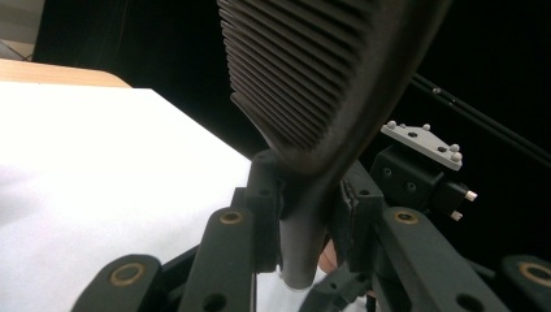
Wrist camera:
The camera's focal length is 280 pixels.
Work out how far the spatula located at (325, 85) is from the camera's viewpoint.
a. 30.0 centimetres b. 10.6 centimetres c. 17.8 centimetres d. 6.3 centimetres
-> d
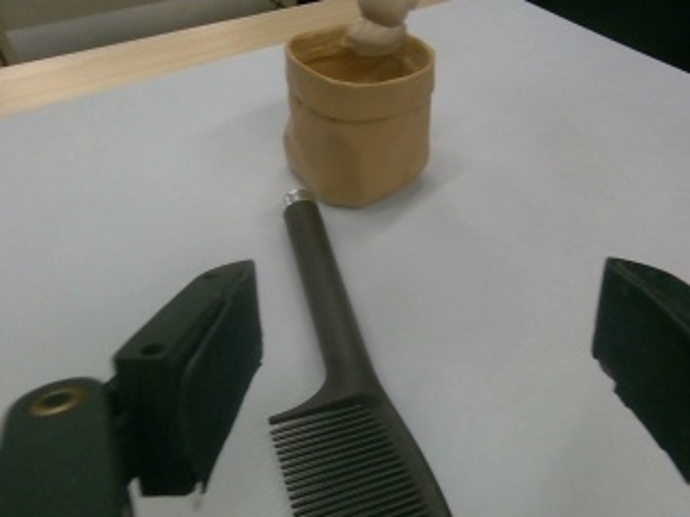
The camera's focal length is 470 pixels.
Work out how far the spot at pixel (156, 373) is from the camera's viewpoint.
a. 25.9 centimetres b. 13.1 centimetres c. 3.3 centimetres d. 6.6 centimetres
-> d
